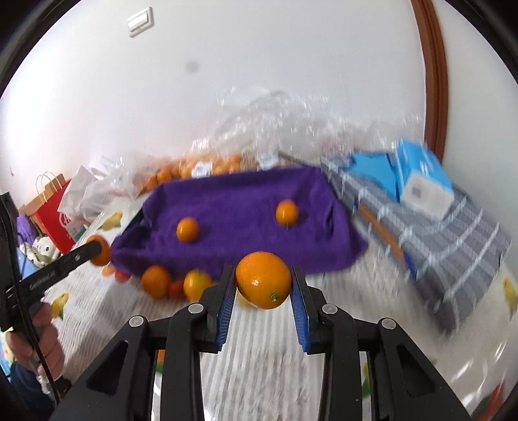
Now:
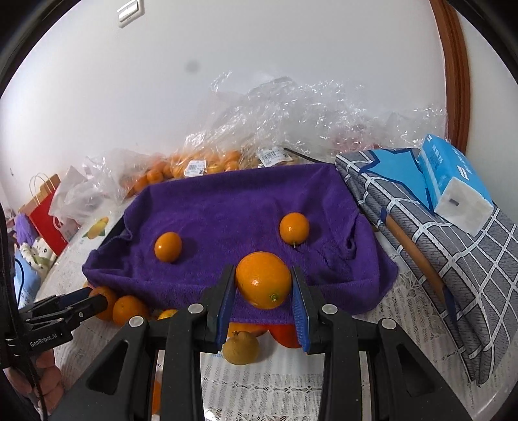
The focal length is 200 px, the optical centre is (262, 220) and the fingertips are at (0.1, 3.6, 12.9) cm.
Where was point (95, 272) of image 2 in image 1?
[122, 251]
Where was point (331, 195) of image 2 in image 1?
[316, 189]
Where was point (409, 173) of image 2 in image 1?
[383, 171]
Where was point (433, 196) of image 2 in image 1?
[400, 188]
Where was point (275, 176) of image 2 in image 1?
[272, 177]
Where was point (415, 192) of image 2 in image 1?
[386, 186]
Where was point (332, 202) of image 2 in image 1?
[316, 195]
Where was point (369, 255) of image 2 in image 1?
[342, 228]
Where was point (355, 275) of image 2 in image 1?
[332, 244]
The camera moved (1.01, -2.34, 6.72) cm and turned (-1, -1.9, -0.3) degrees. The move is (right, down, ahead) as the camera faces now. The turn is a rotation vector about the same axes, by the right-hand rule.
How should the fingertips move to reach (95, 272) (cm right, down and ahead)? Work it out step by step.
Same point in image 1: (122, 251)
Lens distortion: too large to triangulate
Depth ≈ 17.0 cm
Right of the camera ≈ -20.1 cm
Down from the camera ≈ 6.2 cm
From the fingertips = (right, down, depth) − fingertips = (-20.1, 6.2, 17.0) − (0.1, 3.6, 12.9) = (-20.2, 2.6, 4.1) cm
Between the fingers? no
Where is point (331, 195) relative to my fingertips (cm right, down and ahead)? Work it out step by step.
Same point in image 1: (316, 189)
Lens distortion: small
Without the rotation = (316, 189) rotated by (1, 1.9, 0.3) degrees = (324, 185)
Disparity in y = 185 − 195 = -10 px
Pixels from centre = 185 − 220 = -35 px
Depth = (focal length × move down − pixels from centre × move ahead) ÷ disparity = (200 × (-2.34) − (-35) × 6.72) ÷ (-10) = (-468 − (-235.2)) ÷ (-10) = -232.8 ÷ (-10) = 23.3 cm
Right of the camera ≈ 8.5 cm
Down from the camera ≈ -3.1 cm
From the fingertips = (right, down, depth) − fingertips = (8.5, -3.1, 23.3) − (0.1, 3.6, 12.9) = (8.4, -6.7, 10.4) cm
Between the fingers? no
